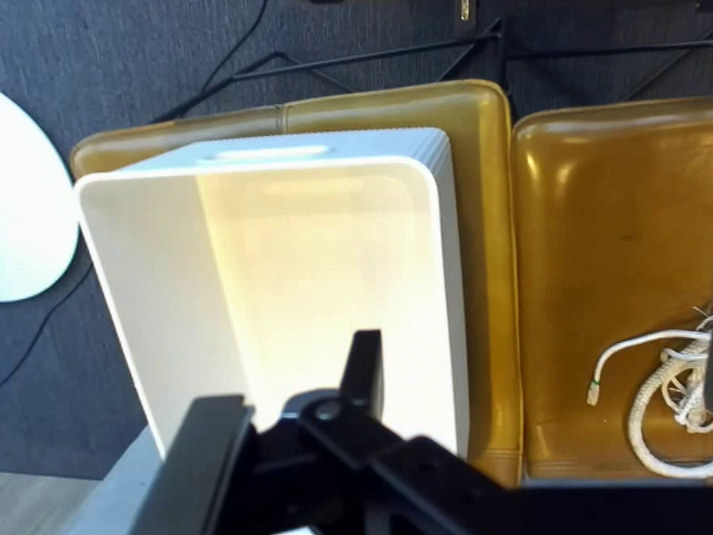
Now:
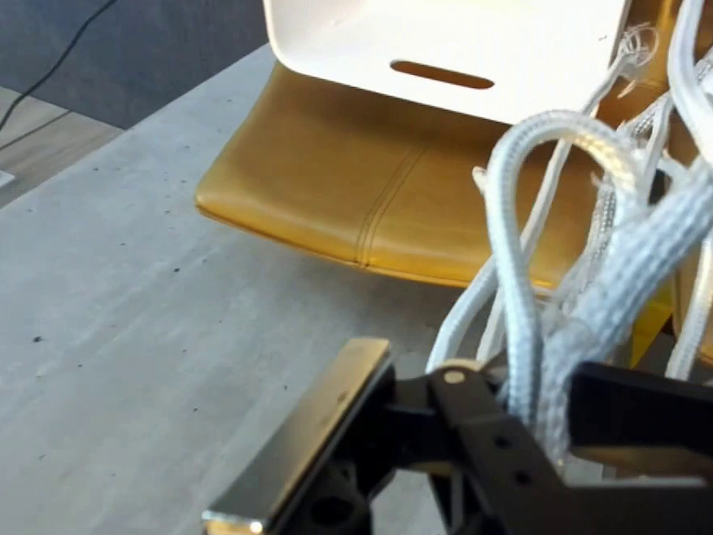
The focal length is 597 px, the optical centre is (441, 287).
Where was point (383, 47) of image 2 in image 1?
hidden
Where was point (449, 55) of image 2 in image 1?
hidden
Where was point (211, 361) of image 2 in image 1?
out of view
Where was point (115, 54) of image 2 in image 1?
[13, 407]
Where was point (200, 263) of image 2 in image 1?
out of view
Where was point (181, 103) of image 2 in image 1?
[96, 506]
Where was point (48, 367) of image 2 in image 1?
out of view
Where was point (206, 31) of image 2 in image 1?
[106, 370]
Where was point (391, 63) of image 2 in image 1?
hidden
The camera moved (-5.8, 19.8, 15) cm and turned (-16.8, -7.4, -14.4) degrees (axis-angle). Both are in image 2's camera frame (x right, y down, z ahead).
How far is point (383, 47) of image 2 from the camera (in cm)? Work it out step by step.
In image 1: hidden, so can't triangulate
Depth by eye ≈ 56.6 cm
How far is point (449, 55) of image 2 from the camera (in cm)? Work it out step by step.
In image 1: hidden, so can't triangulate
Depth by eye ≈ 56.3 cm
